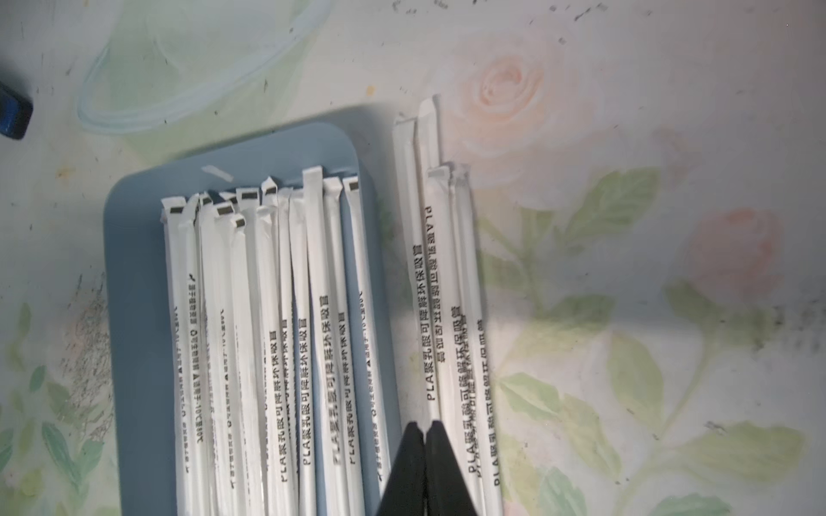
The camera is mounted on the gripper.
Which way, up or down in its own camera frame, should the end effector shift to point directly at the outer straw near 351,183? up
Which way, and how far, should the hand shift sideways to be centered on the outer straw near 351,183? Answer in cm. 4.3 cm to the left
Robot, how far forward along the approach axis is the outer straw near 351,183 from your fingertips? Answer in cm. 13.2 cm
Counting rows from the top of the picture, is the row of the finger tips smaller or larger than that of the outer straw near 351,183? larger
